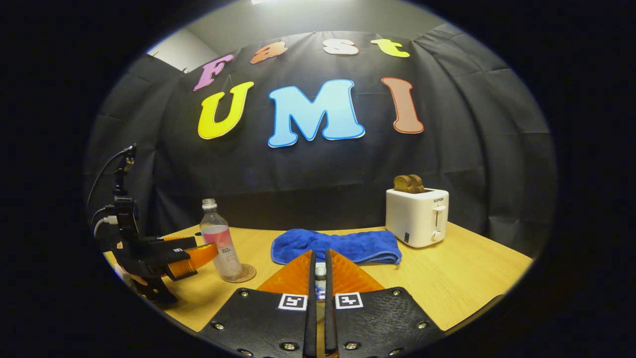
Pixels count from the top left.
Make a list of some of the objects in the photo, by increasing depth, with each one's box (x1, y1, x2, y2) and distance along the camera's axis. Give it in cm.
1. clear plastic bottle: [200, 198, 243, 280]; 24.3 cm
2. round cork coaster: [223, 264, 256, 283]; 29.4 cm
3. white toaster: [386, 188, 449, 248]; 33.6 cm
4. blue towel: [271, 229, 401, 265]; 34.1 cm
5. blue letter M: [268, 79, 365, 148]; 57.2 cm
6. yellow letter U: [198, 82, 254, 139]; 57.8 cm

